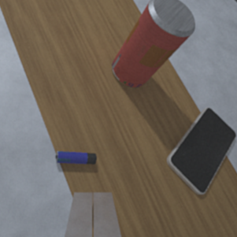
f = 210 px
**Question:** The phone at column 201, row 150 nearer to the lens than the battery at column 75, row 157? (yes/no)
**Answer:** no

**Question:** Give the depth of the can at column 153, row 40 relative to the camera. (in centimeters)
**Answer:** About 27.5 centimeters.

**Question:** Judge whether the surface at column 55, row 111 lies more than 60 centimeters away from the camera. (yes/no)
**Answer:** no

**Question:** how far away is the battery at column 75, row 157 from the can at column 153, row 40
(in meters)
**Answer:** Around 0.173 meters, point to point.

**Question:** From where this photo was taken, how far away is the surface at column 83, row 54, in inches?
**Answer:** 13.7 inches.

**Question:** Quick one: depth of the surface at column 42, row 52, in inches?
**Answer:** It's about 12.5 inches away.

